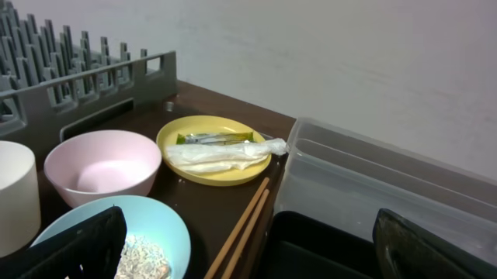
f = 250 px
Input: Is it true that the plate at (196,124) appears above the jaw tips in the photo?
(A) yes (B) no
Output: A
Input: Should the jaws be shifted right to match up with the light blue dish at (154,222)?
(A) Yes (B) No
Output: B
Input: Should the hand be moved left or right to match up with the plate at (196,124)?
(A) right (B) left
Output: B
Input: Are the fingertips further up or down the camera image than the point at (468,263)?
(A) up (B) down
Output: A
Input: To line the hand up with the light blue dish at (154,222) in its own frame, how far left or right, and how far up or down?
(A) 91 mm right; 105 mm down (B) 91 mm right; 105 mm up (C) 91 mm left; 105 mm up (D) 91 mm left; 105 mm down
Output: D
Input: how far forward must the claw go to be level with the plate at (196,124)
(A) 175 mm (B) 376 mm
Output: B
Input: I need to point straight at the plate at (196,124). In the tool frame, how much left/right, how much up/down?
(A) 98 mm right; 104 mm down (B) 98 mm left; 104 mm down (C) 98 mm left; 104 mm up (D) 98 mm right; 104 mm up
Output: B
